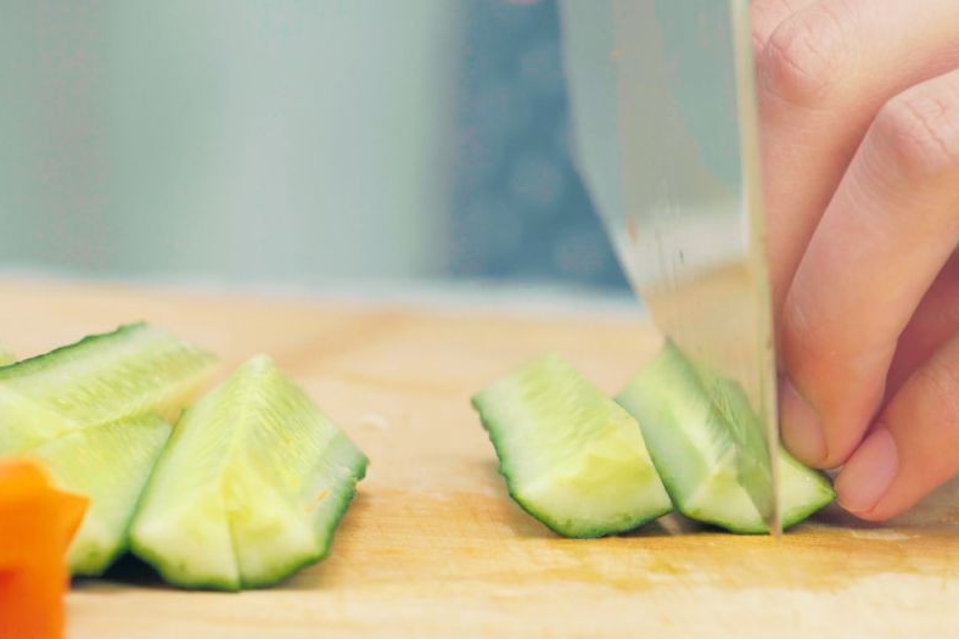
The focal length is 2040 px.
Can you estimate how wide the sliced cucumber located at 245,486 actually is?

Approx. 26 mm

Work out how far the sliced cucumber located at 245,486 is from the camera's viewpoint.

Approx. 263 mm

